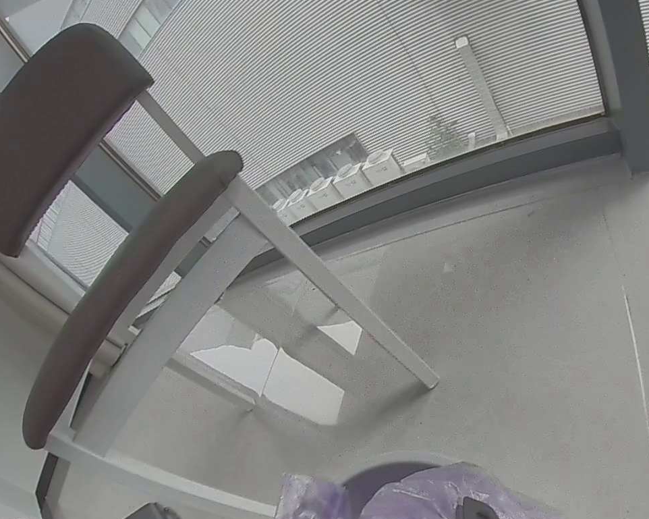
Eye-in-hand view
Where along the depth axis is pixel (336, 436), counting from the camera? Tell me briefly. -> Around 59.7 cm.
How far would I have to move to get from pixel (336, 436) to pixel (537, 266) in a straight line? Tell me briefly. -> approx 47.7 cm
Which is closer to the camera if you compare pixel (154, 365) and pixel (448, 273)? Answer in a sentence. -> It's pixel (154, 365).
